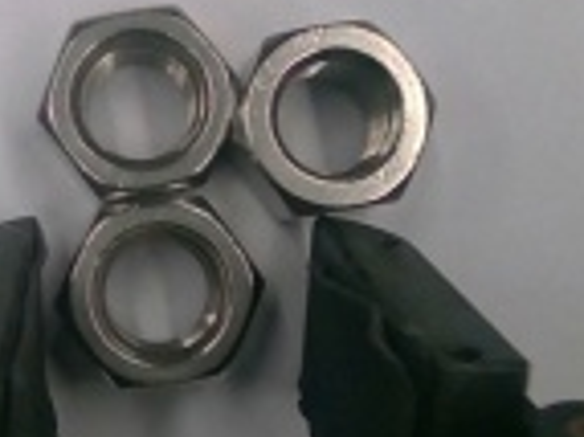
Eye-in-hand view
Estimate how far from the lens point column 369, row 91 is.
A. 11.1 cm
B. 7.7 cm
C. 15.9 cm
D. 5.4 cm
A
What's the distance between point column 581, row 247 and point column 369, row 91?
A. 1.8 cm
B. 3.4 cm
B
Would you say point column 577, row 377 lies more than 8 cm from where the camera is?
A. No
B. Yes
B
What distance separates point column 247, row 320 from the camera?
A. 10.7 cm
B. 6.2 cm
C. 2.1 cm
D. 3.7 cm
A
